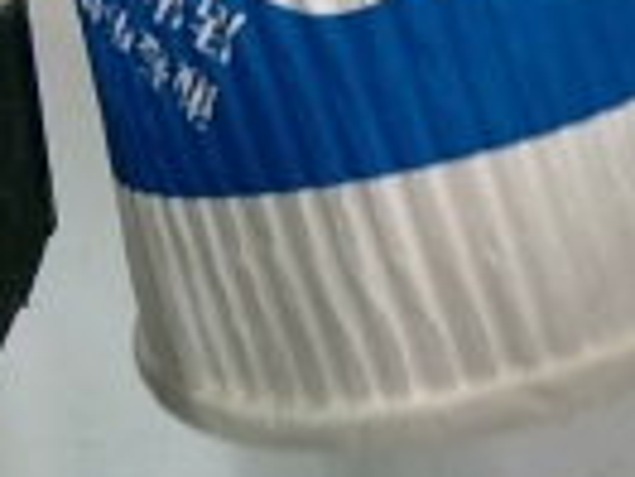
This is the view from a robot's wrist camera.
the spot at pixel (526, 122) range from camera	3.8 in
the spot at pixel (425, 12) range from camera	3.8 in
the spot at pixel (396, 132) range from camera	3.8 in
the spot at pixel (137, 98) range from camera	4.2 in
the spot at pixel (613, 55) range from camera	3.9 in
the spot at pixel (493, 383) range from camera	3.9 in
